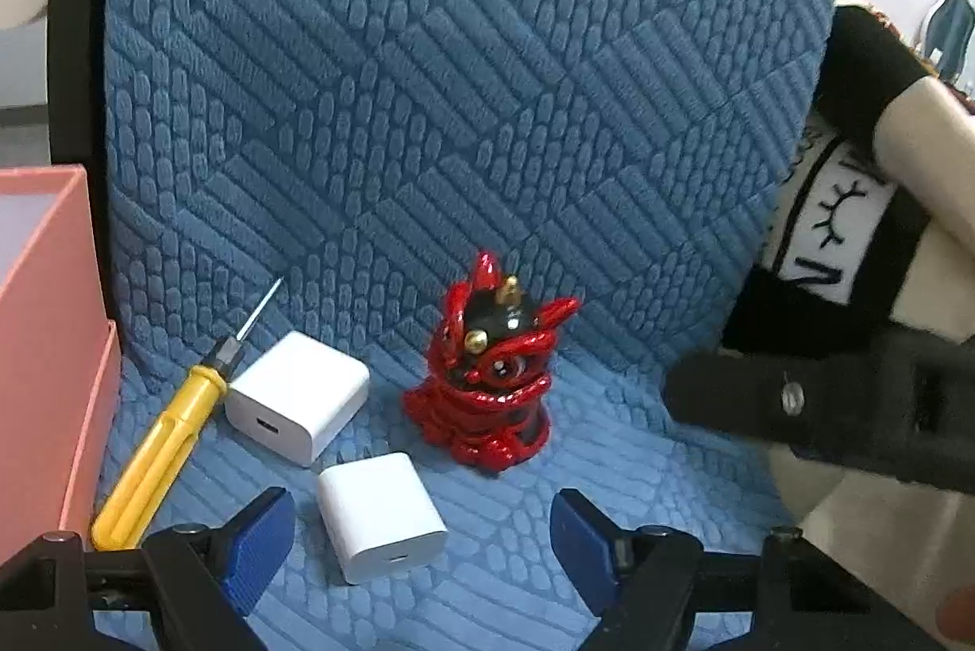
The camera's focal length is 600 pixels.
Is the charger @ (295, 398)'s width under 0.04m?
Nope.

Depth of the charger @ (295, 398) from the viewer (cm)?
Approx. 26.5cm.

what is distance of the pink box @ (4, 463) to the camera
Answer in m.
Approx. 0.146m.

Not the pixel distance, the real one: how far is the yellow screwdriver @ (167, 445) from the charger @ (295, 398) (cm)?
Approx. 6.2cm.

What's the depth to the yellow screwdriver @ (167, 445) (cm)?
Approx. 23.4cm.

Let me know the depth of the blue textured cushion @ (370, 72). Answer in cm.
Approx. 23.5cm.

